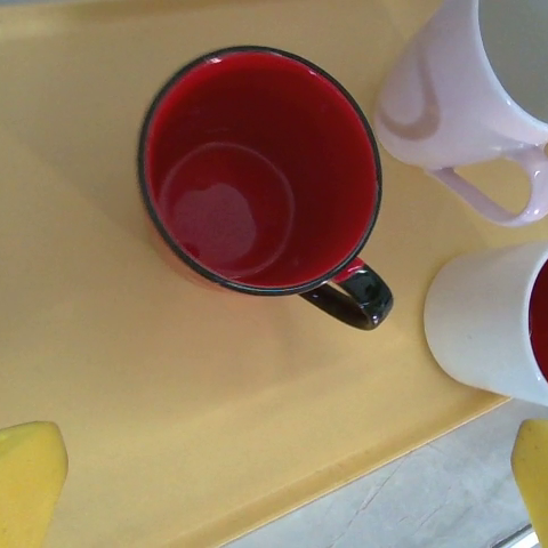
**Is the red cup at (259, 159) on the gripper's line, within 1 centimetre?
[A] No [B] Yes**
A

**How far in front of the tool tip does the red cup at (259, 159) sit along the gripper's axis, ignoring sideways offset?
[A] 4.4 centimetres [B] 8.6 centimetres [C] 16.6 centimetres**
C

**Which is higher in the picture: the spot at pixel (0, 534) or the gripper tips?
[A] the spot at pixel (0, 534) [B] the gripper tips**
B

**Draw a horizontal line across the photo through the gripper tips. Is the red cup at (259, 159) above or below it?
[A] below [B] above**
B

